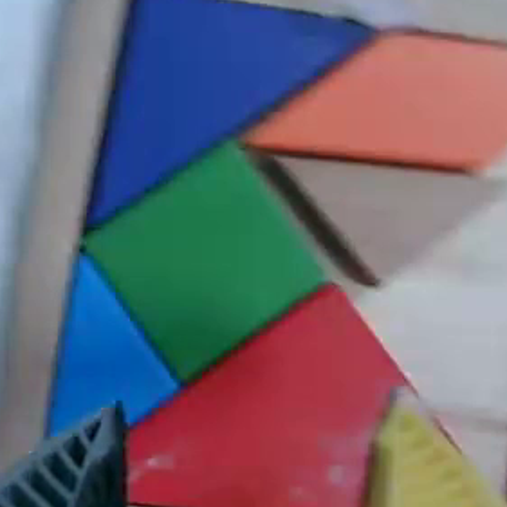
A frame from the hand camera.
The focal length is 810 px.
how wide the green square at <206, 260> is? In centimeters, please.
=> 3.7 centimeters
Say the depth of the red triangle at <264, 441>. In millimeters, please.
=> 165 millimeters
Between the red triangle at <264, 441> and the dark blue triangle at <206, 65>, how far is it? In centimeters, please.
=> 7.6 centimeters
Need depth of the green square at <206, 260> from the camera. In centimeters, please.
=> 16.1 centimeters
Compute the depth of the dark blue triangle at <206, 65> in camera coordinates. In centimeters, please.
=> 16.3 centimeters
